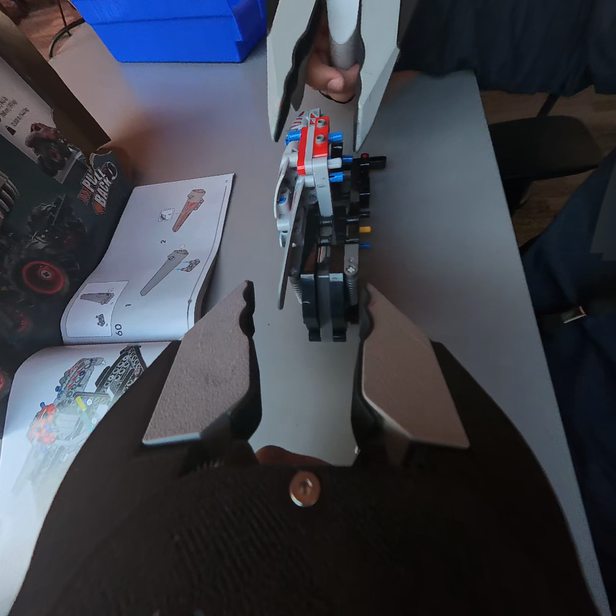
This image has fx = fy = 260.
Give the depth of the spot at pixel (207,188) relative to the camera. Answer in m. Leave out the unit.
0.282
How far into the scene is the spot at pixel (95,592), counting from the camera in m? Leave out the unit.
0.038
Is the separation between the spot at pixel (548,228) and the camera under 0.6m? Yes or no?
Yes.
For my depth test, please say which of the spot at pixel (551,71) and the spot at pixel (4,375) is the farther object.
spot at pixel (551,71)
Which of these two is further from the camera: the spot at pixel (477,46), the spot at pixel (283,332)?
spot at pixel (477,46)
